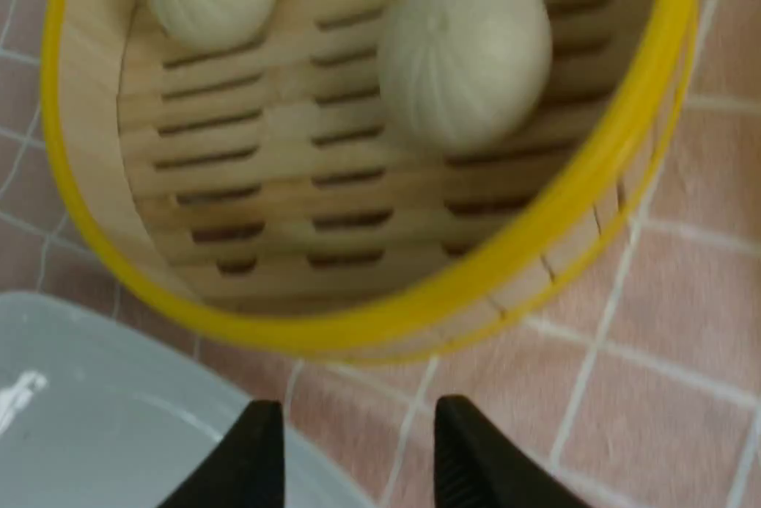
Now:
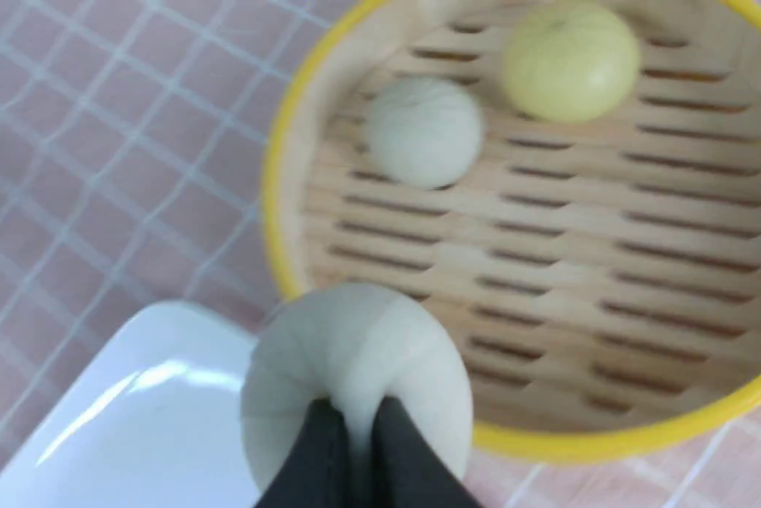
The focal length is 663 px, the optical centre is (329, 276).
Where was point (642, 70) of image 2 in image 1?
out of view
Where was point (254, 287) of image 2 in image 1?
hidden
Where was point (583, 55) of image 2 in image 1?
out of view
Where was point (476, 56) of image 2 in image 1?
out of view
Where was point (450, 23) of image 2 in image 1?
out of view
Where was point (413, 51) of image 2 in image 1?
out of view
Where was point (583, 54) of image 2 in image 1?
out of view
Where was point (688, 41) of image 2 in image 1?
out of view
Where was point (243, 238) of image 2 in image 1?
hidden
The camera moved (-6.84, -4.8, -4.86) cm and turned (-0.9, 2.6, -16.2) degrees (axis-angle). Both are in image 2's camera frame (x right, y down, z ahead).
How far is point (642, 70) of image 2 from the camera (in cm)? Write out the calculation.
Same point in image 1: out of view, so can't triangulate
Depth by eye ~ 28.6 cm
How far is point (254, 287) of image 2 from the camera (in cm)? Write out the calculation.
Same point in image 1: hidden, so can't triangulate
Depth by eye ~ 35.4 cm
